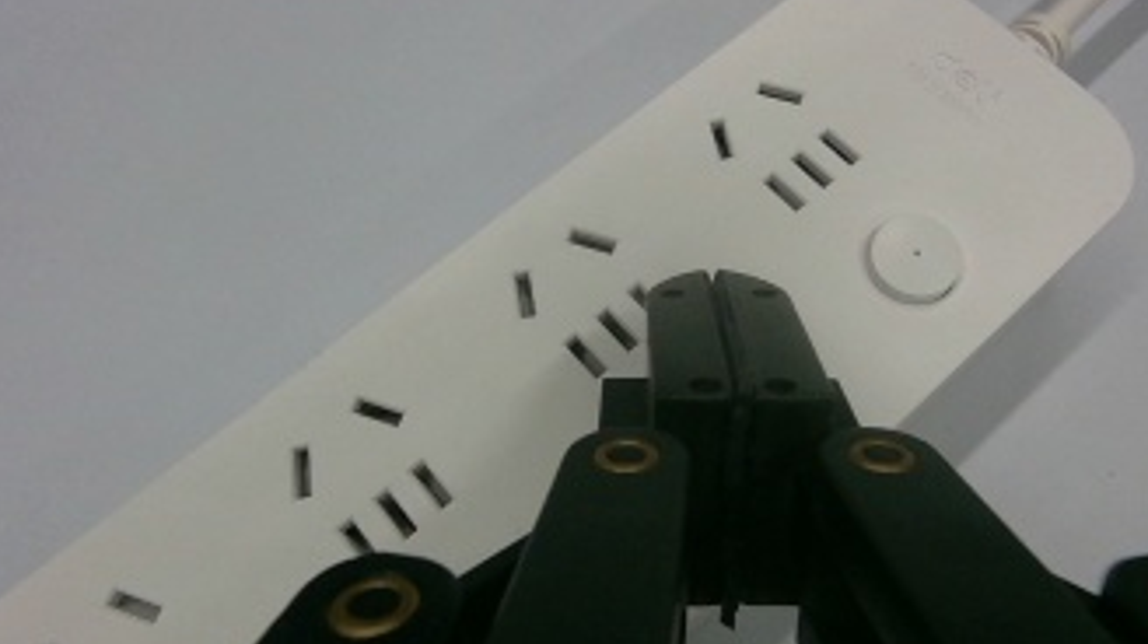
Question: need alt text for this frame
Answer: A black robot gripper hovers over a white power strip lying on a pale surface.

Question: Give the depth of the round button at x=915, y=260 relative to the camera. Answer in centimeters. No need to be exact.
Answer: 12 centimetres.

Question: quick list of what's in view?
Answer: gripper, power strip, cord, pale surface

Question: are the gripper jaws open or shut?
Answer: shut

